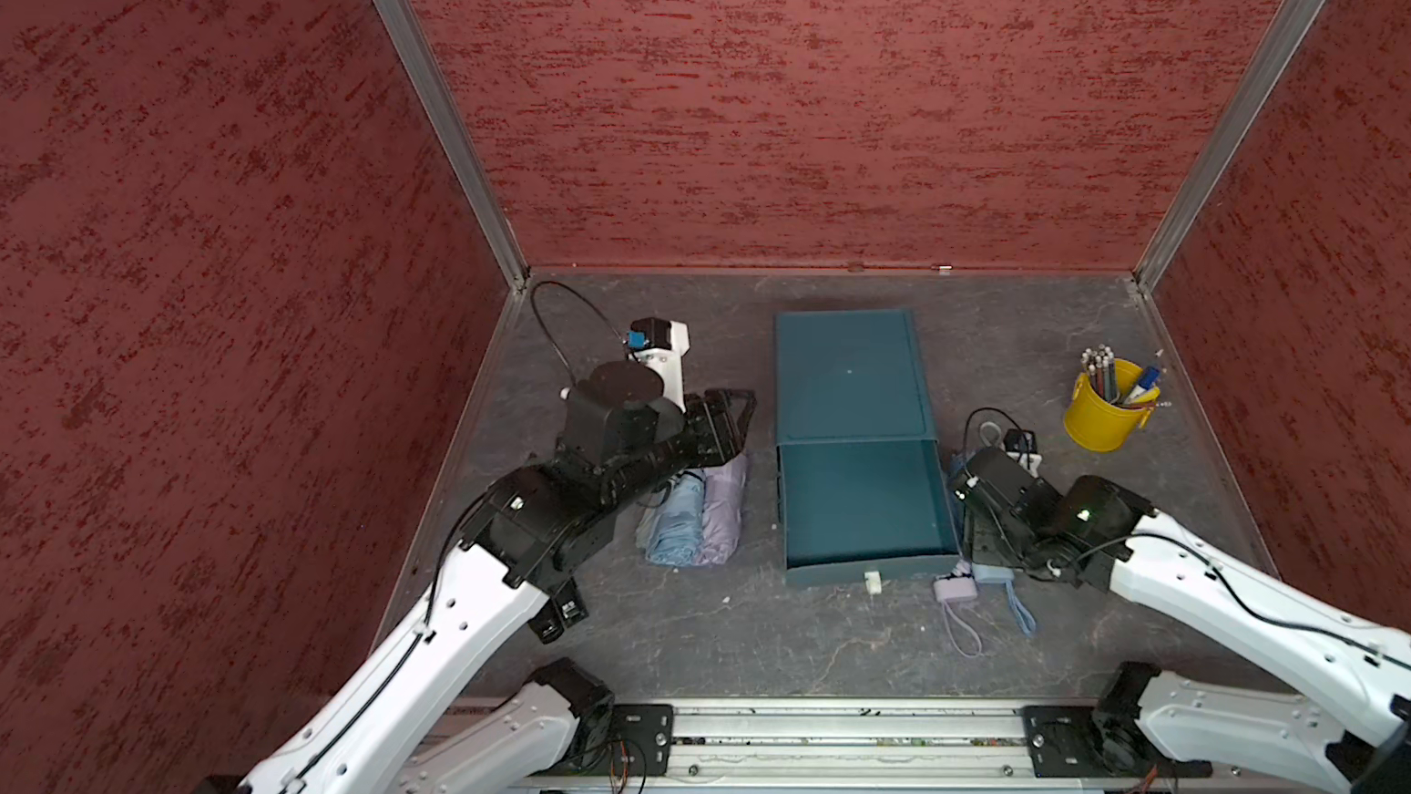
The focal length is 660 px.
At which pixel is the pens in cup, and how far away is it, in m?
(1099, 361), 0.894 m
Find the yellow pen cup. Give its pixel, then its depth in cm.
(1100, 424), 95.1 cm
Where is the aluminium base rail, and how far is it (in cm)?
(633, 749), 74.2 cm
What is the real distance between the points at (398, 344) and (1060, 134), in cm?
102.8
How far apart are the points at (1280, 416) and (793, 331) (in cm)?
69.7
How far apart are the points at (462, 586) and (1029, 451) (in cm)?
54.6
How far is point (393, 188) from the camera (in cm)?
90.4
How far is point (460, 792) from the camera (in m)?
0.51
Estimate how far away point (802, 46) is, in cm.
92.6
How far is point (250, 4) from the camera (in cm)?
67.1
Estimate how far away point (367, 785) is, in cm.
39.8
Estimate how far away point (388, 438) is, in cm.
89.6
